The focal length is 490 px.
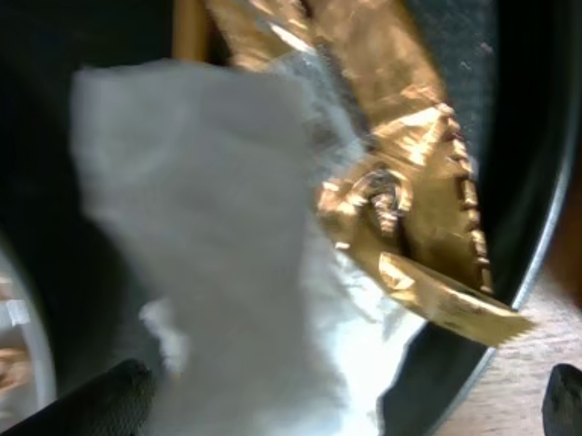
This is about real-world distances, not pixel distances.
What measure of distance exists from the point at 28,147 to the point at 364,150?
3.83 inches

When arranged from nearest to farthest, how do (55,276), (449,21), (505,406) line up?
(449,21), (55,276), (505,406)

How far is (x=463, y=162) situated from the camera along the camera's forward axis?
11.3cm

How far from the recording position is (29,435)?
68 mm

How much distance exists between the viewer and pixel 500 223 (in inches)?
5.80

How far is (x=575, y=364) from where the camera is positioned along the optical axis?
0.182 m

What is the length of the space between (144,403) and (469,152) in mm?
112

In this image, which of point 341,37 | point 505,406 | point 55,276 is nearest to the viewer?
point 341,37

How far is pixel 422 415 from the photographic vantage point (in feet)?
0.543

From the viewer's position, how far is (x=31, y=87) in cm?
14.1

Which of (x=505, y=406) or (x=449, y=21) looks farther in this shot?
(x=505, y=406)

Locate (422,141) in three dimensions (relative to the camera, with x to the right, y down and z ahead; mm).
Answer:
(30, -18, 110)

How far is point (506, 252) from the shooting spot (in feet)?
0.479

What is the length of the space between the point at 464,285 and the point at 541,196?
0.146 ft

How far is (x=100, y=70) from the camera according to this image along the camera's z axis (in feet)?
0.456

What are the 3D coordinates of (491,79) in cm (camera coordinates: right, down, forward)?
(6.0, -4.1, 13.9)

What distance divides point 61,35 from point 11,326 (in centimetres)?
8.6

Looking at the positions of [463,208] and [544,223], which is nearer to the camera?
[463,208]

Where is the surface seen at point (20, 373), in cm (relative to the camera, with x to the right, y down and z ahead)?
(-8.2, 4.7, 16.0)

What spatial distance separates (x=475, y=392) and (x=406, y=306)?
91 mm

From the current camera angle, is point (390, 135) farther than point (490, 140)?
No

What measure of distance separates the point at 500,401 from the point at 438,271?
0.344 ft

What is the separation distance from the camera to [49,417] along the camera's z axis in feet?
0.241
